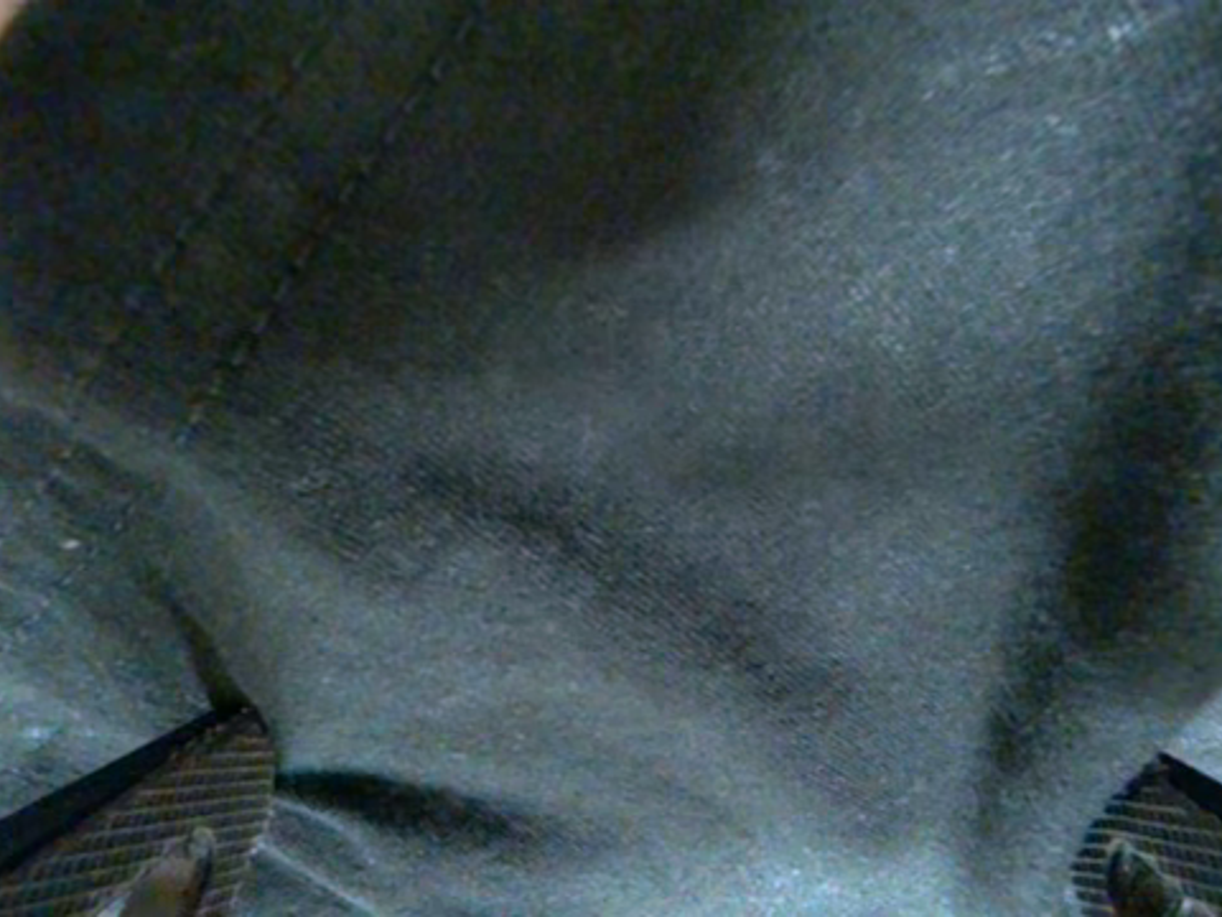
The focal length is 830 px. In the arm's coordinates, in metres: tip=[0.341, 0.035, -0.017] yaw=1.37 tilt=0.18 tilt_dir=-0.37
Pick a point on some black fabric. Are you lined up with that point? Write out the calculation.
Black fabric: pixel (742, 408)
Going straight down, the gripper lands at: (658, 752)
Offset right in the image ≈ 0.007 m
Offset up in the image ≈ 0.047 m
Image right, in the arm's axes = (cos(yaw), sin(yaw)) = (cos(1.37), sin(1.37)) = (0.199, 0.980)
Image up, in the arm's axes = (-sin(yaw), cos(yaw)) = (-0.980, 0.199)
Move = offset right × image right + offset up × image up = 0.007 × (0.199, 0.980) + 0.047 × (-0.980, 0.199) = (-0.045, 0.016) m
New position = tip + move = (0.341, 0.035) + (-0.045, 0.016) = (0.296, 0.051) m
Distance to move = √((-0.045)² + 0.016²) = 0.048 m
Lined up (within 0.02 m)? 0.048 ≥ 0.02, so no
